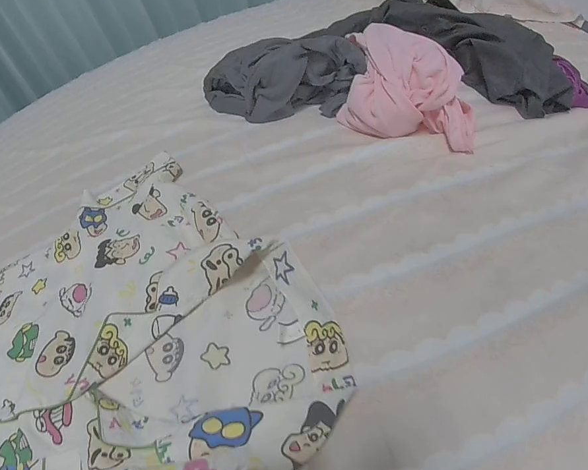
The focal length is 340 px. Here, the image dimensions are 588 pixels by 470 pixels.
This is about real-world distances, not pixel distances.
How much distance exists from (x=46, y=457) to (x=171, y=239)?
0.241 meters

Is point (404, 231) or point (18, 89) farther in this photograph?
point (18, 89)

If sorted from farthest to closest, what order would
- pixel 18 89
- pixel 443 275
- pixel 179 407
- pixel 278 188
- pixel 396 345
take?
pixel 18 89
pixel 278 188
pixel 443 275
pixel 396 345
pixel 179 407

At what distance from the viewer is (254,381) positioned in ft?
0.763

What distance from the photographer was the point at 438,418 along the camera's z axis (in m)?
0.211

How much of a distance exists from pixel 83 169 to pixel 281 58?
0.356 metres

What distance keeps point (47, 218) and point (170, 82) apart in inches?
16.97

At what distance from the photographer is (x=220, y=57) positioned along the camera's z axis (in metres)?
0.781

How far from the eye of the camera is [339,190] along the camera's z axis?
380 millimetres

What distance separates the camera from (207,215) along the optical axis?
0.345 meters

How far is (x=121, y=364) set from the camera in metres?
0.244

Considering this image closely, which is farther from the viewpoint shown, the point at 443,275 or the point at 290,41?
the point at 290,41

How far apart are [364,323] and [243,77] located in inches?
15.24

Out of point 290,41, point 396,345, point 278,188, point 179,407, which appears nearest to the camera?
point 179,407

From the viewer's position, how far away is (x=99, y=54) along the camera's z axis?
49.92 inches

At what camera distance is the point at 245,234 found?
13.77 inches

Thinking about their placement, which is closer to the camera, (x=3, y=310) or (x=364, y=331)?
(x=364, y=331)

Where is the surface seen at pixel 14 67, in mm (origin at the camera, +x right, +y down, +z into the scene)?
(-1063, -801, 1114)

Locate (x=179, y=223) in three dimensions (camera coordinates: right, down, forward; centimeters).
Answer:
(-11.6, -1.6, 34.8)

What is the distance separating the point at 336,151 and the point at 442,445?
0.327 meters

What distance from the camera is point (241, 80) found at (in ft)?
1.640

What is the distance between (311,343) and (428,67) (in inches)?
13.40

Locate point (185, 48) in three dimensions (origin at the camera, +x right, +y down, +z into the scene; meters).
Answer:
(-0.266, -0.538, 0.919)
